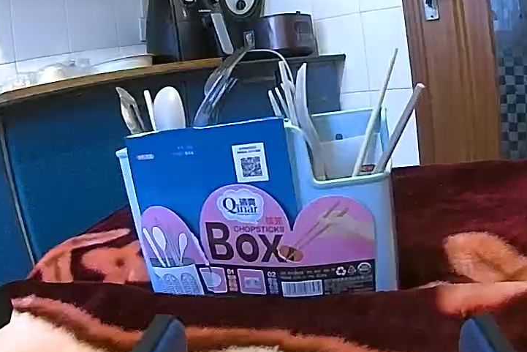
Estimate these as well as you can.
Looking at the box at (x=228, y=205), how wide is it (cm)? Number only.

11.4

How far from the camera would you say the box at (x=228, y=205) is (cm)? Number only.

27.9

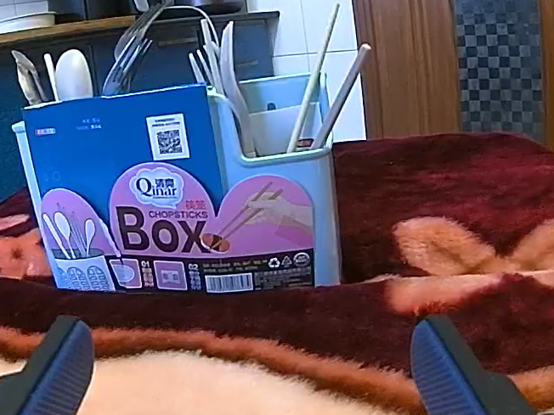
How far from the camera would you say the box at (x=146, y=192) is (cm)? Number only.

27.9

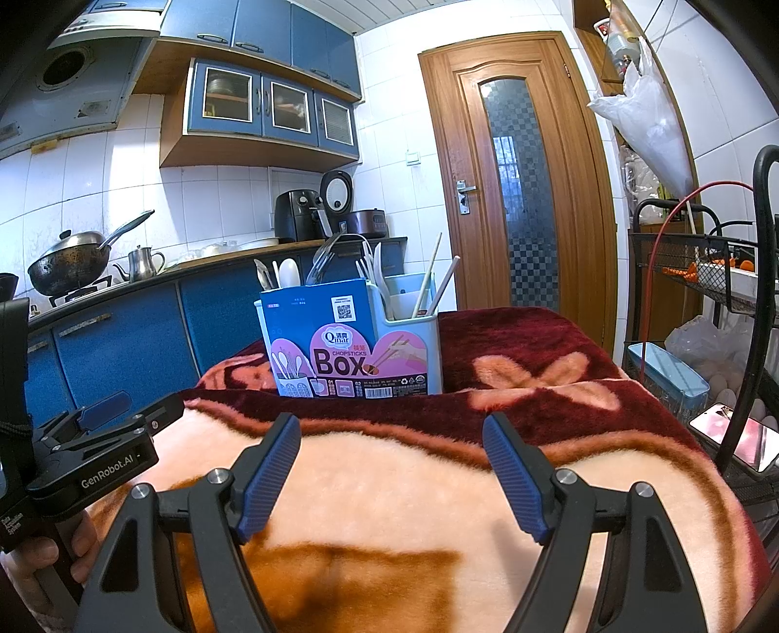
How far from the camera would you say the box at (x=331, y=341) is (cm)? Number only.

27.9

